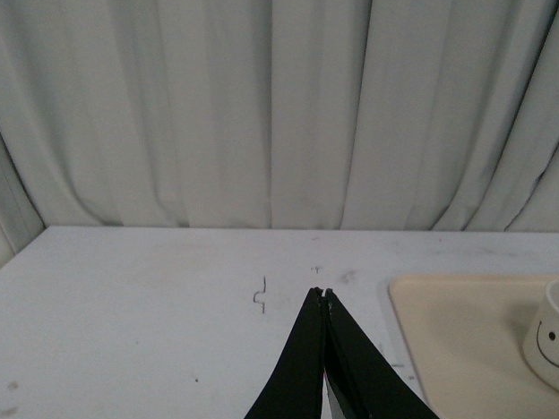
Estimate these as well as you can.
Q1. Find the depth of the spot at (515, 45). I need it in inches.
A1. 17.3

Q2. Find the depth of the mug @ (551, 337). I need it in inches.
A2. 13.5

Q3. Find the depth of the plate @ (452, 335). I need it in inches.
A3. 16.6

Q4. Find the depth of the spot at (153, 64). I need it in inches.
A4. 18.7

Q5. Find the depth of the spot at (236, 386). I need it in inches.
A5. 14.2

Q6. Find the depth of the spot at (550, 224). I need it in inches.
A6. 23.6

